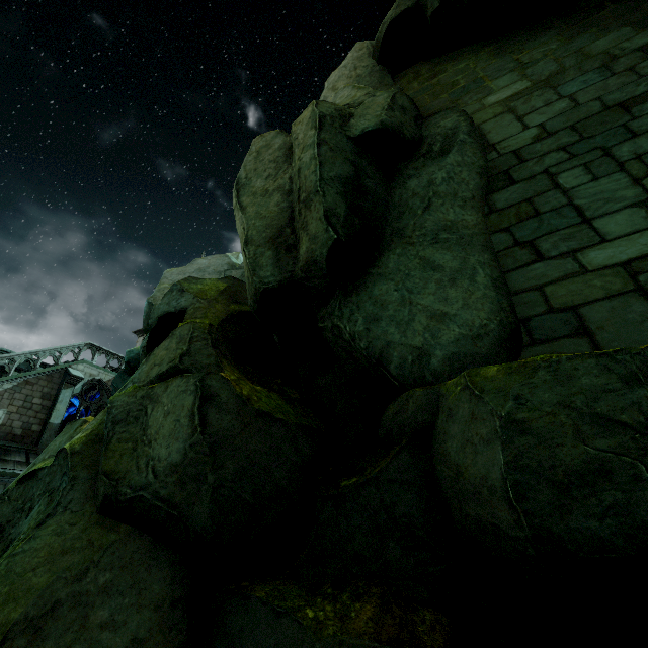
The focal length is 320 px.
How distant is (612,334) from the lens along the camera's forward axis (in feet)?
13.5

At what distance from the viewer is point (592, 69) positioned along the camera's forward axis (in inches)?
250

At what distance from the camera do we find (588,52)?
662 centimetres

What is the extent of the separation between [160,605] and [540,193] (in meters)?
8.21

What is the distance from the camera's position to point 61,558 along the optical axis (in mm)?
4145

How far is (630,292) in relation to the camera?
4246 mm

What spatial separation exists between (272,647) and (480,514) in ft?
8.45

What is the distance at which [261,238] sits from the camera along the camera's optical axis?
6.72 meters

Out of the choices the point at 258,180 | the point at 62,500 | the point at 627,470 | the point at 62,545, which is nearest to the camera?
the point at 627,470

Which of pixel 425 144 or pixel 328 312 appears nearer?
pixel 328 312

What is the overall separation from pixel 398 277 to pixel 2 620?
6649 mm

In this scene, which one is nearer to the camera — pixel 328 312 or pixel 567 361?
pixel 567 361

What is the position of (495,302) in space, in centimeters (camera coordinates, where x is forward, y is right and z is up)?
(485, 257, 33)

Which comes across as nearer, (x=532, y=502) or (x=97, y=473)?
(x=532, y=502)

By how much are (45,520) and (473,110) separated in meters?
10.9

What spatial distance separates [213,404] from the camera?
4.89 m

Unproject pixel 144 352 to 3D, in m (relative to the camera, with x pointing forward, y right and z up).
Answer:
(8.57, -4.75, -0.76)

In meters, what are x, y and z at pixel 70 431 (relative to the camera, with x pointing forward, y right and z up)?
(6.41, -5.01, -2.13)

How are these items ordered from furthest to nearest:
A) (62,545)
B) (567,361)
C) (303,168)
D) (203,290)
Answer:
(203,290), (303,168), (62,545), (567,361)

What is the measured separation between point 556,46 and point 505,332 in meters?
7.20

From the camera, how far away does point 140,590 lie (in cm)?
405

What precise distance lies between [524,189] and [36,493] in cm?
980

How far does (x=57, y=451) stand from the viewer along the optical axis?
604cm
